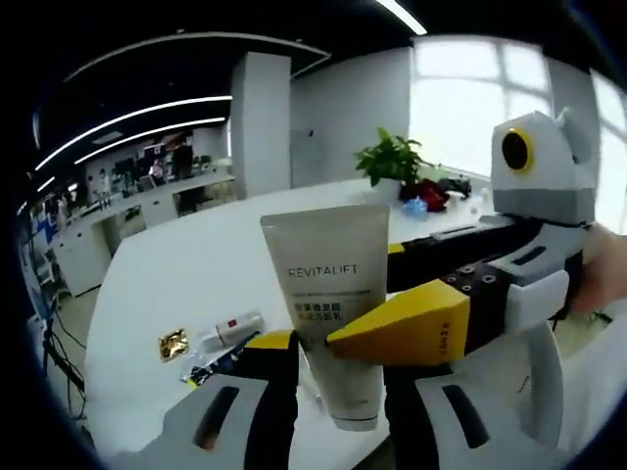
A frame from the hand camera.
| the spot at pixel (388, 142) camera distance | 95.8 centimetres. |
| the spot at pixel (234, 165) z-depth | 260.8 centimetres. |
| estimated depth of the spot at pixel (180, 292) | 38.5 centimetres. |
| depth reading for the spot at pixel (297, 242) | 8.7 centimetres. |
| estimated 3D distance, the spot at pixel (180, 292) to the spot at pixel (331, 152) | 288.6 centimetres. |
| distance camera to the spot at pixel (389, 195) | 101.8 centimetres. |
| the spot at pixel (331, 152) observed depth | 286.5 centimetres. |
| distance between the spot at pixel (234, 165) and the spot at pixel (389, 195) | 248.4 centimetres. |
